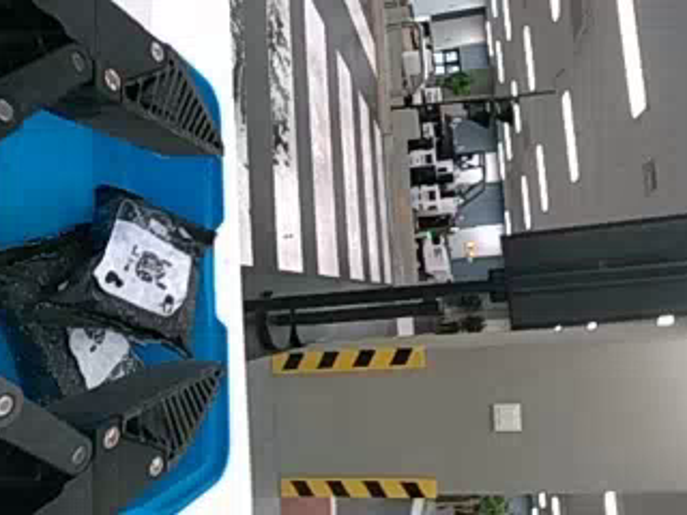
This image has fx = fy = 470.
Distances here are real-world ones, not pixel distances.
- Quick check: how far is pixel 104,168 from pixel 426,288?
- Around 1.28 meters, point to point.
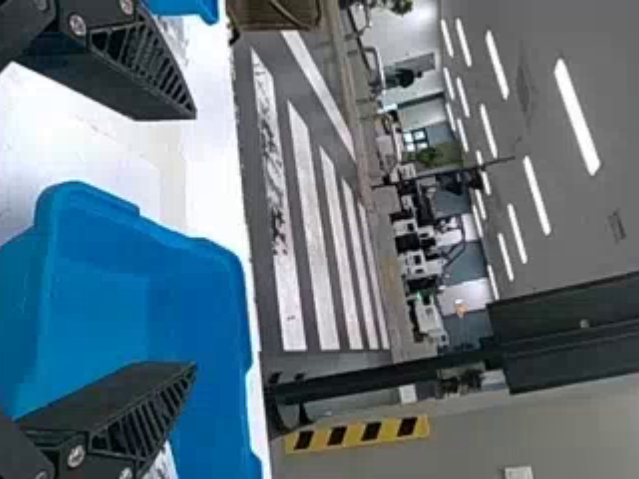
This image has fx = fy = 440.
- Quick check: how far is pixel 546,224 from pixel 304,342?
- Around 4.73 meters, point to point.
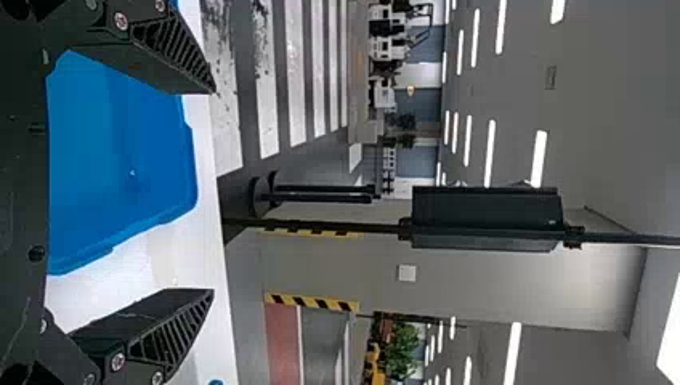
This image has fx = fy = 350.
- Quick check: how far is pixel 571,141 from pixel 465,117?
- Around 5.38 meters, point to point.
